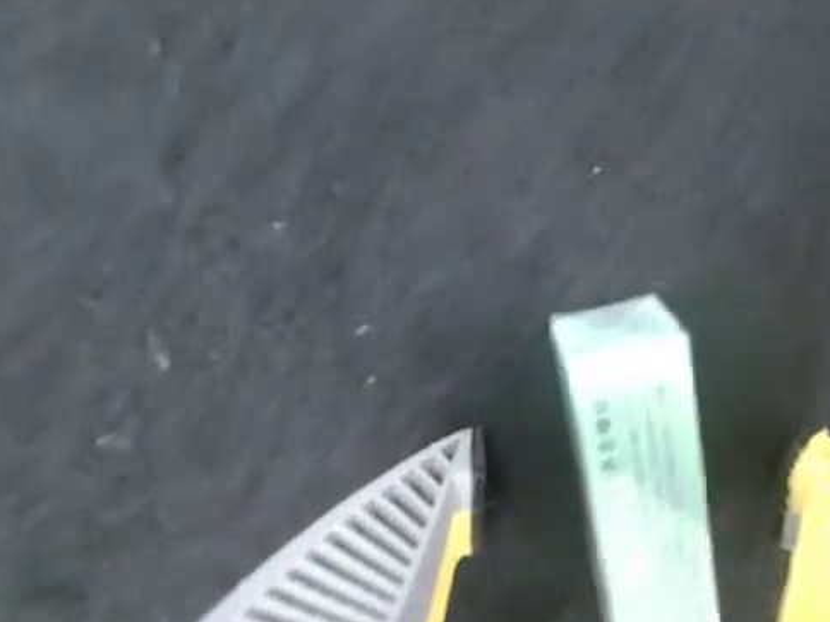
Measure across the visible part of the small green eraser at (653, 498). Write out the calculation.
Actual size ~ 1.8 cm
Endpoints: (587, 511), (706, 489)
Size in the image = sqrt((706 - 587)**2 + (511 - 489)**2) = 121 px
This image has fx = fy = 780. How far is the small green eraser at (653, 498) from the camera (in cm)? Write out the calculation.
Distance from the camera = focal length * actual size / size in the image = 780 * 1.8 / 121 = 11.6 cm
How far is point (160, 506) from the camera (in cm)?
12.1
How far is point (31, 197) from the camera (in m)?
0.105
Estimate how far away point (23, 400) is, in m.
0.113
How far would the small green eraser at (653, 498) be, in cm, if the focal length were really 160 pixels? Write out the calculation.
Distance from the camera = focal length * actual size / size in the image = 160 * 1.8 / 121 = 2.4 cm
